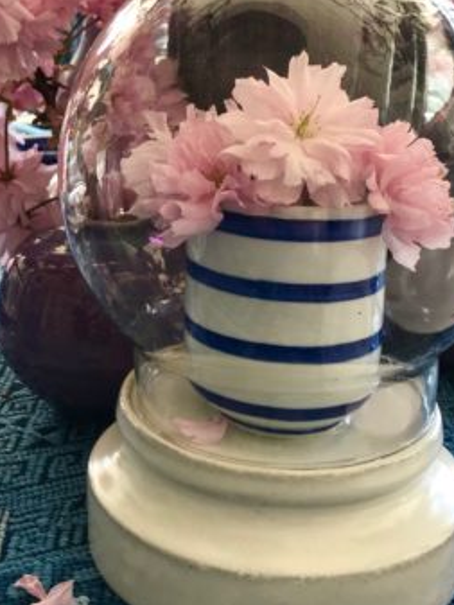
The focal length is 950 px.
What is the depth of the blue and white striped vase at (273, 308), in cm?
33.8
